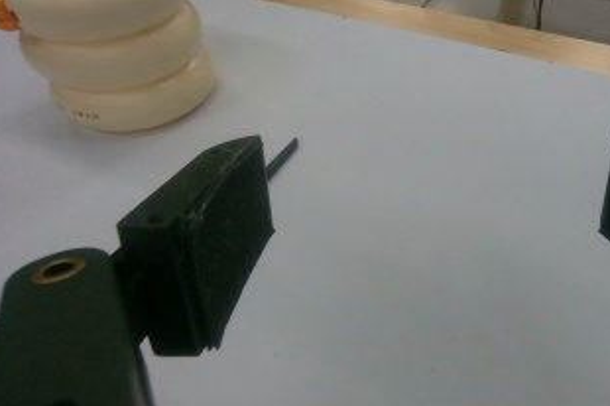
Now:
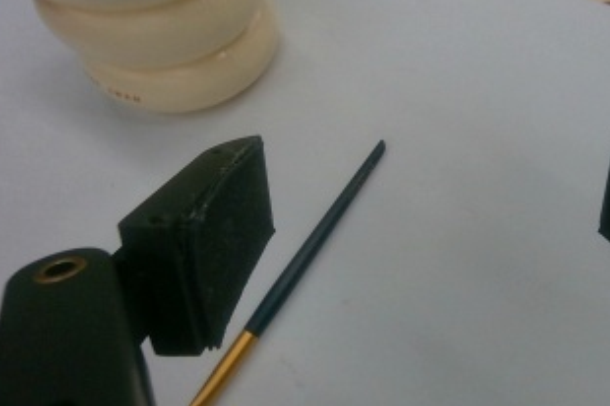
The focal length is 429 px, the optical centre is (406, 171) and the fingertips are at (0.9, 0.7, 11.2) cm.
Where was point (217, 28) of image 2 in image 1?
[163, 60]
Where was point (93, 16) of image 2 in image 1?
[65, 47]
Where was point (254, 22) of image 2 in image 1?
[194, 62]
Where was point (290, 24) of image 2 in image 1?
[224, 69]
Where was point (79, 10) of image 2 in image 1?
[54, 43]
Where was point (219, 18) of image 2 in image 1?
[165, 52]
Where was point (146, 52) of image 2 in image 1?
[105, 74]
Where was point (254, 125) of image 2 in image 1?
[195, 138]
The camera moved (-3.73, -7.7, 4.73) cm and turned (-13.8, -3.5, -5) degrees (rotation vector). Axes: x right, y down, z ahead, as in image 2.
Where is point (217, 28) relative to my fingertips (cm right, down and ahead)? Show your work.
Match in image 1: (163, 60)
Lens distortion: small
With the camera's turn undone = (163, 60) rotated by (13.8, 3.5, 5) degrees = (190, -76)
Disparity in y = -76 - 28 = -104 px
Pixels from centre = -76 - 171 = -247 px
Depth = (focal length · move down - pixels from centre · move ahead) / disparity = (429 · (-7.7) - (-247) · 4.73) / (-104) = (-3303.3 - (-1168.31)) / (-104) = -2134.99 / (-104) = 20.5 cm
Right of the camera = (x - centre x) · depth / focal length = (217 - 406) · 20.5 / 429 = -9.0 cm
Down from the camera = (y - centre y) · depth / focal length = (28 - 171) · 20.5 / 429 = -6.8 cm
Offset = (right, down, depth) - fingertips = (-9.0, -6.8, 20.5) - (0.9, 0.7, 11.2) = (-9.9, -7.5, 9.3) cm
Between the fingers? no
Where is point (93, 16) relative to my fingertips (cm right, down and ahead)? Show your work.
Match in image 1: (65, 47)
Lens distortion: small
With the camera's turn undone = (65, 47) rotated by (13.8, 3.5, 5) degrees = (88, -98)
Disparity in y = -98 - 16 = -114 px
Pixels from centre = -98 - 171 = -269 px
Depth = (focal length · move down - pixels from centre · move ahead) / disparity = (429 · (-7.7) - (-269) · 4.73) / (-114) = (-3303.3 - (-1272.37)) / (-114) = -2030.93 / (-114) = 17.8 cm
Right of the camera = (x - centre x) · depth / focal length = (93 - 406) · 17.8 / 429 = -13.0 cm
Down from the camera = (y - centre y) · depth / focal length = (16 - 171) · 17.8 / 429 = -6.4 cm
Offset = (right, down, depth) - fingertips = (-13.0, -6.4, 17.8) - (0.9, 0.7, 11.2) = (-13.9, -7.1, 6.6) cm
Between the fingers? no
